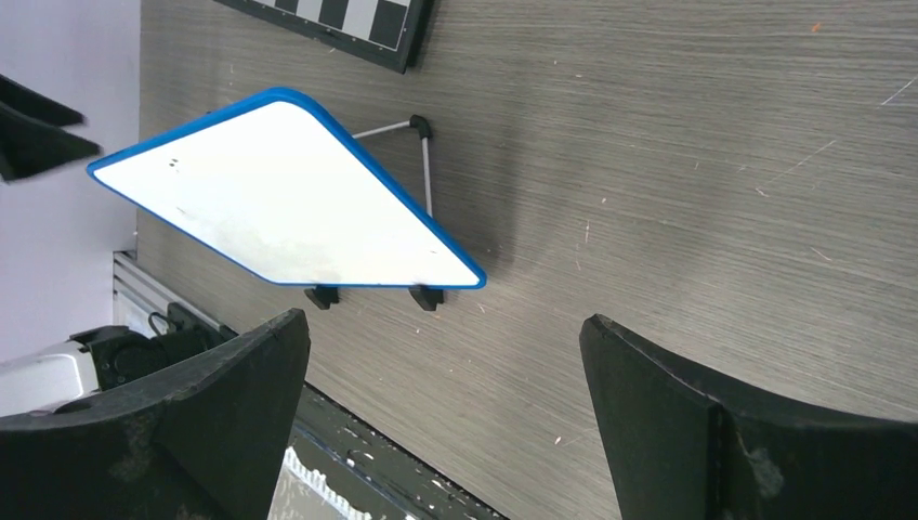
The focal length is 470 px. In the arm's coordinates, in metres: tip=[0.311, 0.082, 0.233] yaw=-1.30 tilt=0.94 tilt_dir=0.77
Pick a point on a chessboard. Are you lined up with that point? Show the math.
Chessboard: at (371, 27)
Where the gripper would land, going straight down: (619, 268)
Error right in the picture ≈ -0.210 m
Error up in the picture ≈ 0.206 m
Picture right, in the arm's axes = (cos(yaw), sin(yaw)) = (cos(-1.30), sin(-1.30)) = (0.267, -0.964)
Picture up, in the arm's axes = (-sin(yaw), cos(yaw)) = (0.964, 0.267)
Move = error right · picture right + error up · picture up = -0.210 · (0.267, -0.964) + 0.206 · (0.964, 0.267) = (0.143, 0.257) m
Target = tip + move = (0.311, 0.082) + (0.143, 0.257) = (0.454, 0.339) m
Distance to move = √(0.143² + 0.257²) = 0.294 m
Lined up (within 0.02 m)? 0.294 ≥ 0.02, so no
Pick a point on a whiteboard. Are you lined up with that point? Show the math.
Whiteboard: at (259, 178)
Where the gripper would land, going straight down: (619, 268)
Error right in the picture ≈ -0.197 m
Error up in the picture ≈ 0.063 m
Picture right, in the arm's axes = (cos(yaw), sin(yaw)) = (cos(-1.30), sin(-1.30)) = (0.267, -0.964)
Picture up, in the arm's axes = (-sin(yaw), cos(yaw)) = (0.964, 0.267)
Move = error right · picture right + error up · picture up = -0.197 · (0.267, -0.964) + 0.063 · (0.964, 0.267) = (0.008, 0.207) m
Target = tip + move = (0.311, 0.082) + (0.008, 0.207) = (0.319, 0.289) m
Distance to move = √(0.008² + 0.207²) = 0.207 m
Lined up (within 0.02 m)? 0.207 ≥ 0.02, so no
